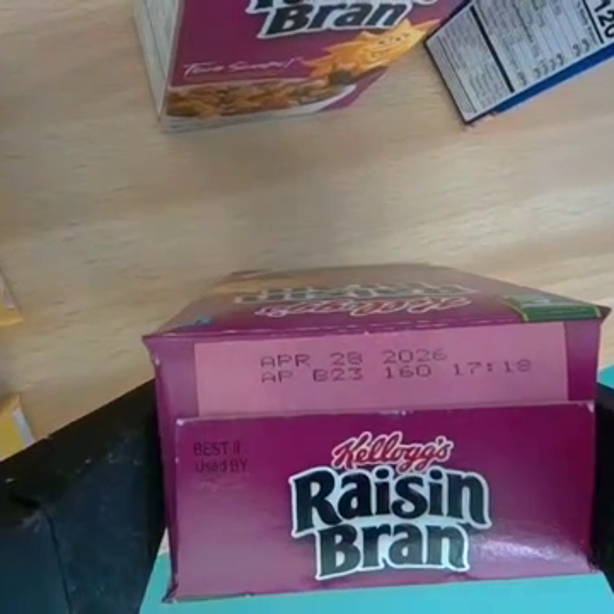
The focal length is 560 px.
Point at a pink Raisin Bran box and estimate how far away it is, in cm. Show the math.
Location: (372, 434)
Opposite edges: (160, 439), (596, 411)
Apparent size = sqrt((596 - 160)^2 + (439 - 411)^2) = 437 px
True size ≈ 6.8 cm
Depth = focal length * true size / apparent size = 560 * 6.8 / 437 = 8.7 cm
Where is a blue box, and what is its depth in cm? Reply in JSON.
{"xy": [555, 41], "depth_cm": 17.8}
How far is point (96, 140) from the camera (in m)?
0.190
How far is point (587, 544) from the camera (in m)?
0.089
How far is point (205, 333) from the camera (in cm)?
8.5
